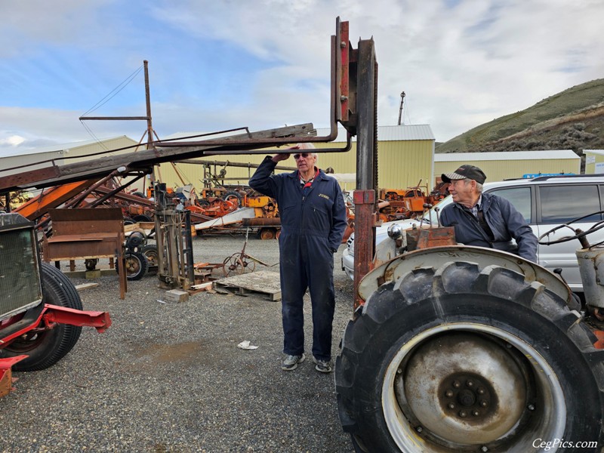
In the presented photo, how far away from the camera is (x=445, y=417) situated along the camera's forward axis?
187 cm

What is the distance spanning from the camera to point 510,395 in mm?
1829

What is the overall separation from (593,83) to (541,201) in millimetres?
90353

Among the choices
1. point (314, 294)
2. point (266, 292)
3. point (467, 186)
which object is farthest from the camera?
point (266, 292)

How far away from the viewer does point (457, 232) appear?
2729mm

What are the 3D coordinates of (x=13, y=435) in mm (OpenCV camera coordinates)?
(-1886, 1364, 2570)

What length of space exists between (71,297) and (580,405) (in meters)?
3.83

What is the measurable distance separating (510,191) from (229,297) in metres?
4.08

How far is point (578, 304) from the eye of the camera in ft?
8.11

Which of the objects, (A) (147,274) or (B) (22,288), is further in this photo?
(A) (147,274)

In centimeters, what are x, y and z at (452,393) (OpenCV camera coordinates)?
(72, 80, 188)

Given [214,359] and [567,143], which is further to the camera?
[567,143]

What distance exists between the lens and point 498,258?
2066mm

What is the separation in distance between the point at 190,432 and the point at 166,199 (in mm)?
4351

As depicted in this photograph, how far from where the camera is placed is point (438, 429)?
1.88m

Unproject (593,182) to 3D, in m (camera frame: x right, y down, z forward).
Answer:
(3.58, -0.54, 4.83)

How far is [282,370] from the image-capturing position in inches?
136

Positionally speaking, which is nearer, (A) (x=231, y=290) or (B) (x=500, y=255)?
(B) (x=500, y=255)

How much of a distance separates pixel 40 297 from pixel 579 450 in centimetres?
368

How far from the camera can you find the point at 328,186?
3404mm

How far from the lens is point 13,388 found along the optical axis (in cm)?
295

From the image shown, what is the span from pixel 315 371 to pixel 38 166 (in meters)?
41.1

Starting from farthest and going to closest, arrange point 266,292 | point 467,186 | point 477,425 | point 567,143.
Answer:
point 567,143 > point 266,292 > point 467,186 > point 477,425
